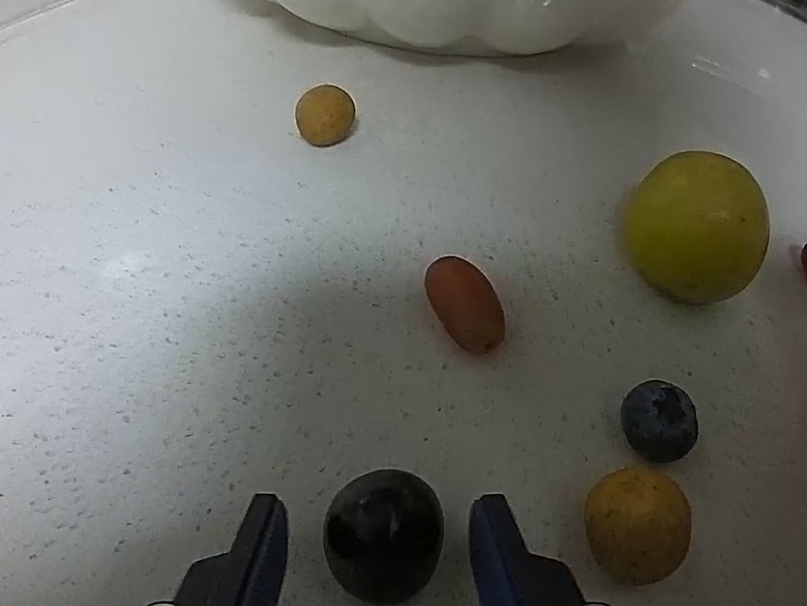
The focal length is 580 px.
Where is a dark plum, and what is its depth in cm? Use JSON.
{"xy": [386, 535], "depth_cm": 11.0}
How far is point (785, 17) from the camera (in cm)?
34.7
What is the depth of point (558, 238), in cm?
18.3
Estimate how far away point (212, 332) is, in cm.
16.1
